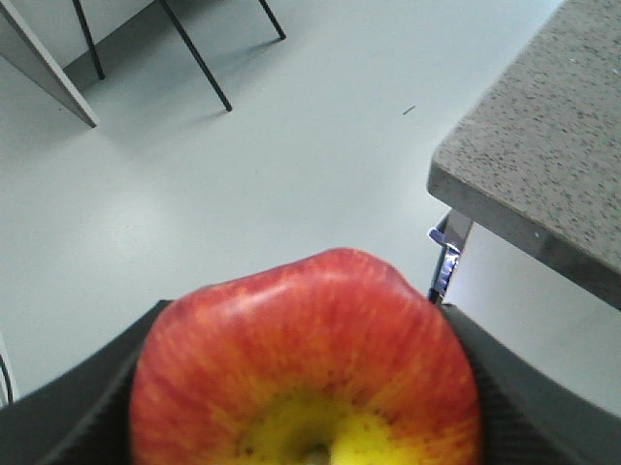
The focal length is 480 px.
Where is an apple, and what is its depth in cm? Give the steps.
Pixel: (305, 373)
Edges: (140, 356), (465, 356)
Size in pixels = 465 − 140 = 325 px
Physical size ≈ 5.8 cm
Depth = focal length × physical size / size in pixels = 480 × 5.8 / 325 = 8.6 cm
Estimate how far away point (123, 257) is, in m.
1.254
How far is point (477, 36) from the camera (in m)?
1.479
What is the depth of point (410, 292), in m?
0.091
